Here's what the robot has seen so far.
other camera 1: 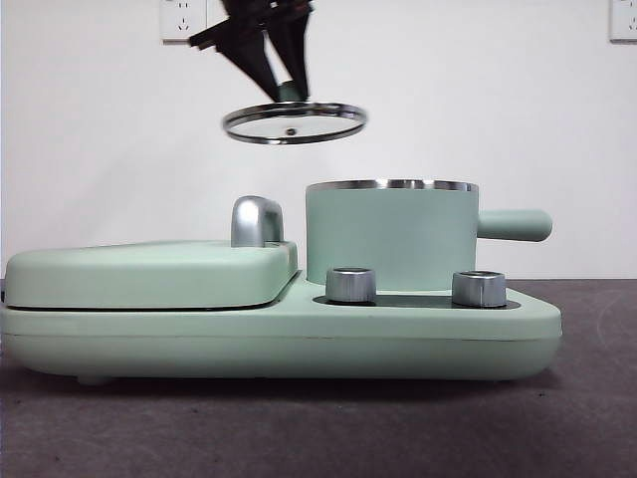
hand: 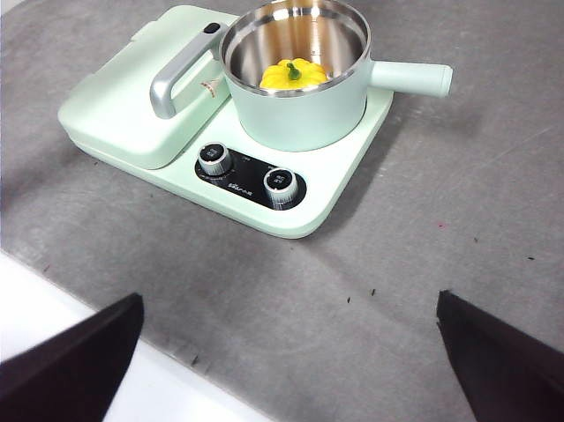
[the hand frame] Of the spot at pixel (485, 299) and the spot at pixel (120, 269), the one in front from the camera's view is the spot at pixel (485, 299).
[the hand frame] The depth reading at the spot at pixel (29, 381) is 0.078 m.
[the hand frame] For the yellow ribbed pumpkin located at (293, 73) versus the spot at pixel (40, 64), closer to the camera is the yellow ribbed pumpkin located at (293, 73).
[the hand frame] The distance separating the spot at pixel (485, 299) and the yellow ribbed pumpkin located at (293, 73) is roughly 0.302 m.
